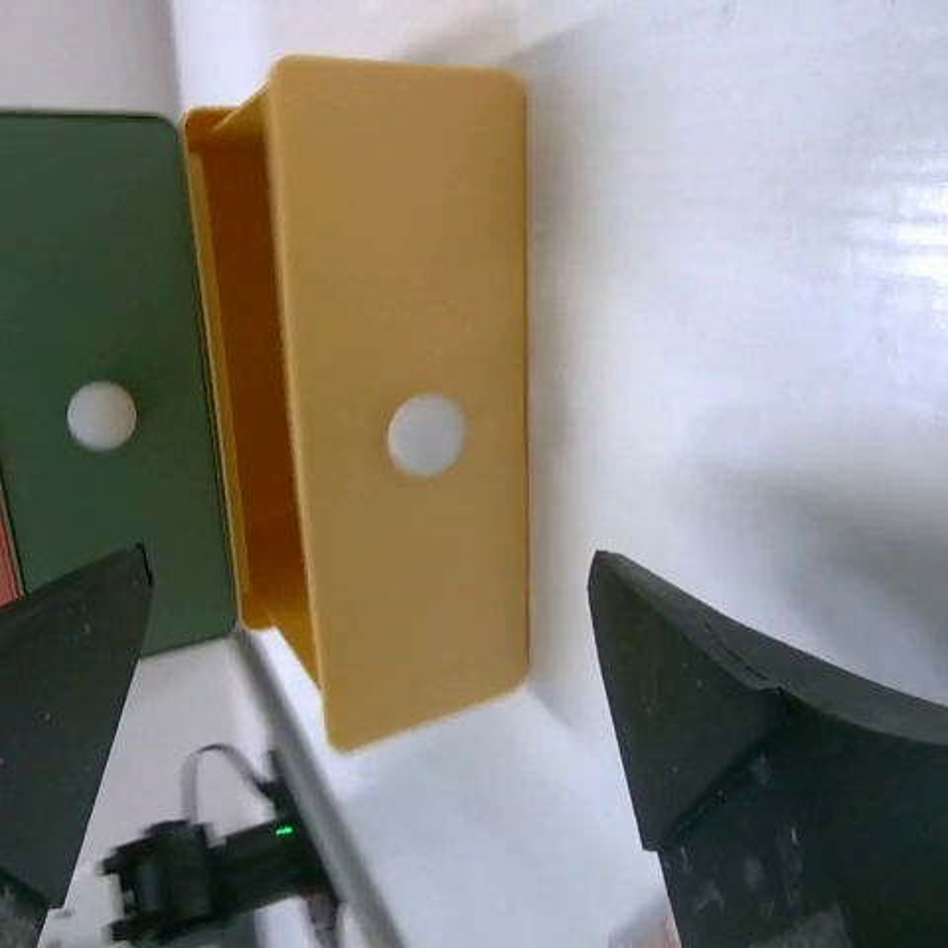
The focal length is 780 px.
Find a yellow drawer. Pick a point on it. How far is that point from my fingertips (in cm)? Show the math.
Where the fingertips would meet: at (366, 568), depth ≈ 14.9 cm
Yellow drawer: at (360, 188), depth ≈ 18.9 cm
Forward = object depth - fingertip depth = 18.9 - 14.9 = 4.0 cm
Right of the fingertips ≈ -0.3 cm
Down from the fingertips ≈ -8.7 cm
Total distance = sqrt(forward^2 + right^2 + down^2) = sqrt(4.0^2 + (-0.3)^2 + (-8.7)^2) = 9.6 cm
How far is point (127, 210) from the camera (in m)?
0.247
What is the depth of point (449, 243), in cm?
20.4
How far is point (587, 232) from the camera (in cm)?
19.1
